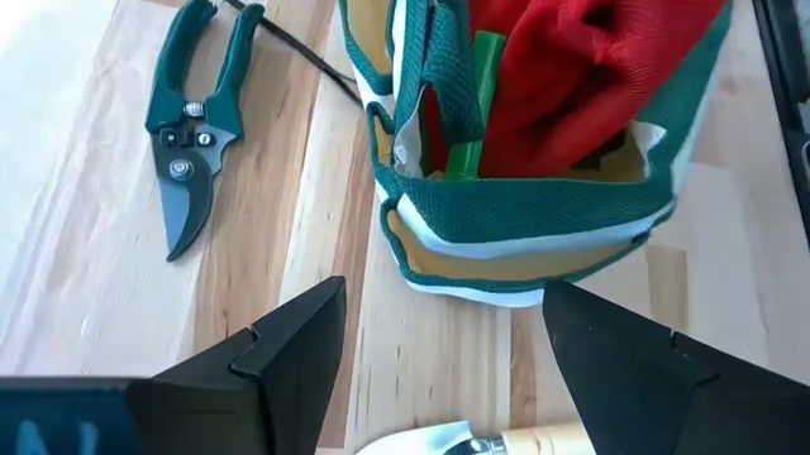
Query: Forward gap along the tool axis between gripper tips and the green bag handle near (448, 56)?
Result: 3.1 cm
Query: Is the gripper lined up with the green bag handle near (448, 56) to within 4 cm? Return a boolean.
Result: false
